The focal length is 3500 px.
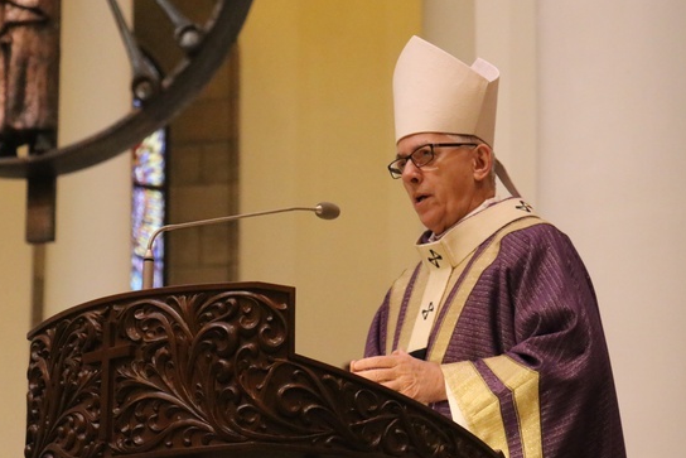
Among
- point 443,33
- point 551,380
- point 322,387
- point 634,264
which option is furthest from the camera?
point 443,33

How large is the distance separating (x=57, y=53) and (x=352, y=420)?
129 centimetres

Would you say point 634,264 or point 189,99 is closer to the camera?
point 189,99

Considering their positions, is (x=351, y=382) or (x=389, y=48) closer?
(x=351, y=382)

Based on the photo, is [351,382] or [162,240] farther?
[162,240]

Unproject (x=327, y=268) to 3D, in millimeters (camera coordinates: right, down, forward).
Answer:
(-93, 230, 20640)

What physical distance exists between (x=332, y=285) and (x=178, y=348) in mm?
14236

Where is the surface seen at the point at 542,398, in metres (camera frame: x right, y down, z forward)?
(0.44, 0.37, 7.75)

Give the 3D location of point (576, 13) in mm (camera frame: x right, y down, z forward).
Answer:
(810, -747, 12147)

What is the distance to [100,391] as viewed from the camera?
21.2 ft

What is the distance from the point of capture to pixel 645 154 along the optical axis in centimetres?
1170

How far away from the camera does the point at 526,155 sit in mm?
14449

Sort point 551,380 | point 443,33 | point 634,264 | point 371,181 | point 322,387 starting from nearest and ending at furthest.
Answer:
point 322,387
point 551,380
point 634,264
point 443,33
point 371,181

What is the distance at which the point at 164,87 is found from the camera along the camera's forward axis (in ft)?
23.3

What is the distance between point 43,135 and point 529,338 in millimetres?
1362

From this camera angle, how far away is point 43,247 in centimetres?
1861

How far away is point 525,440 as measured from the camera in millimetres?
7721

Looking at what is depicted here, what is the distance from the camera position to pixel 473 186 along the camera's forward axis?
9.18 metres

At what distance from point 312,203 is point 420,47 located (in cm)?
1098

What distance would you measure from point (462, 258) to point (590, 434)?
4.04ft

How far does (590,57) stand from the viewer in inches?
474

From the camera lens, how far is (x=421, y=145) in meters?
9.21

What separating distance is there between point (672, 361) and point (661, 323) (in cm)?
14
